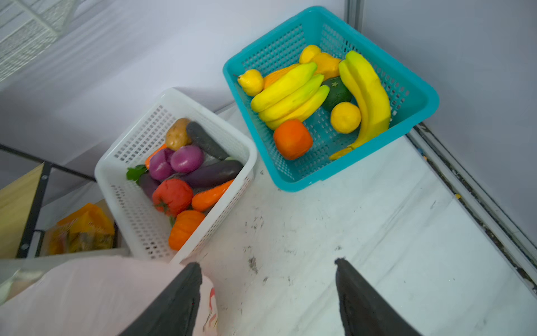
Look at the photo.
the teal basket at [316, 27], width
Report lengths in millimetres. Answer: 260mm
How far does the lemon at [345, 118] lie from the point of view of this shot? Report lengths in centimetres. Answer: 35.3cm
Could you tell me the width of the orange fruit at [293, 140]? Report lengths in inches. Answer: 2.6in
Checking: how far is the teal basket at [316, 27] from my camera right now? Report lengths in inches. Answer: 17.2in
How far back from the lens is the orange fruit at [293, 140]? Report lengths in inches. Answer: 14.1in
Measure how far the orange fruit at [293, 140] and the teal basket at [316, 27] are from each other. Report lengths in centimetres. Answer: 27.4cm
